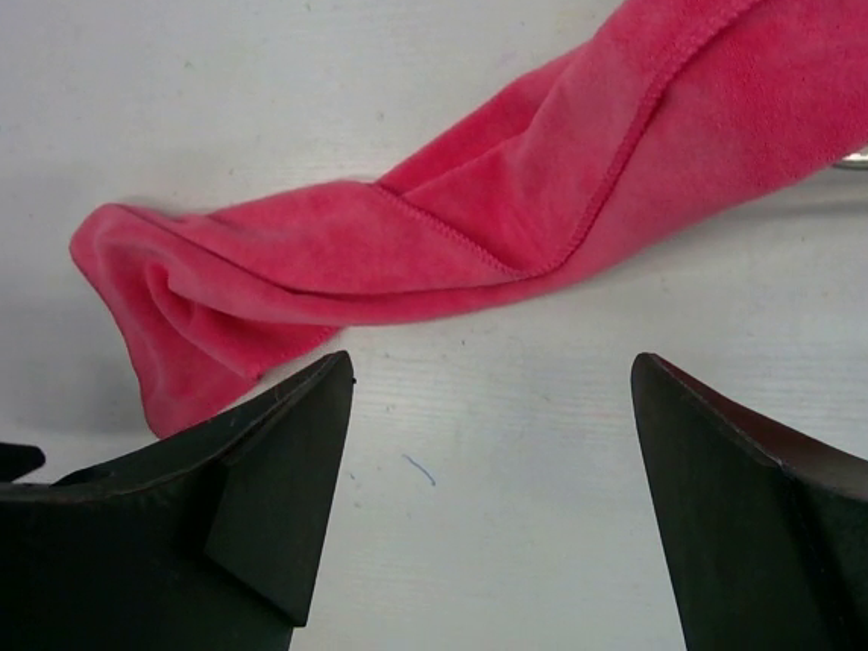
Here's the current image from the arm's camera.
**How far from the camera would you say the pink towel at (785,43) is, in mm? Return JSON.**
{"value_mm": 182}

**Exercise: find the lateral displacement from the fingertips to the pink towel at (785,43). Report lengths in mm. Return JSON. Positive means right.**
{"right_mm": 90}

